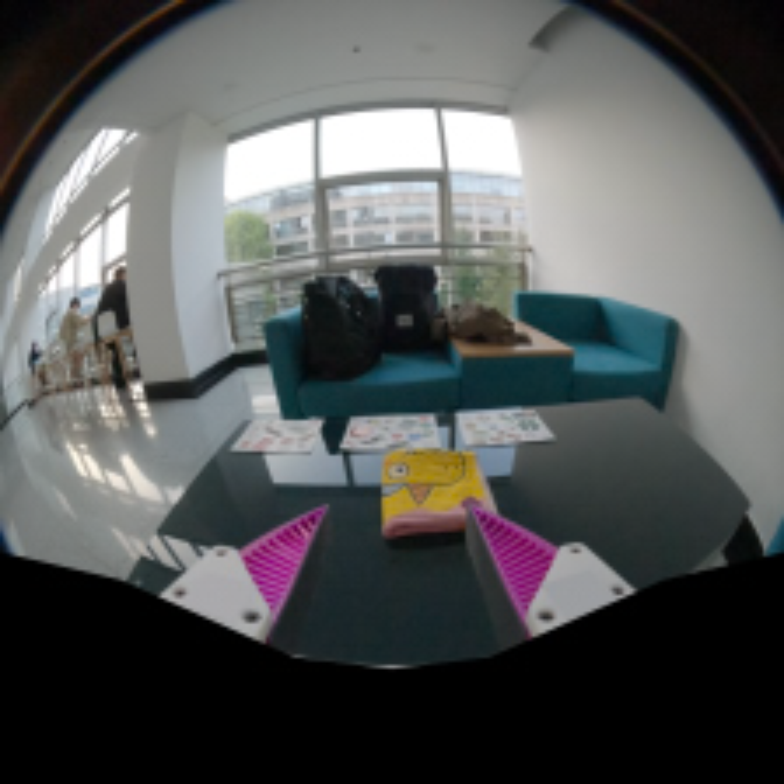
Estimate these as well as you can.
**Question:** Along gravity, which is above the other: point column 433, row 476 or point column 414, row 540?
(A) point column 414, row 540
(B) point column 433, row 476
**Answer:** B

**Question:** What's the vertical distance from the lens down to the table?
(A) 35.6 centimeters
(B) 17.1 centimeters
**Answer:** A

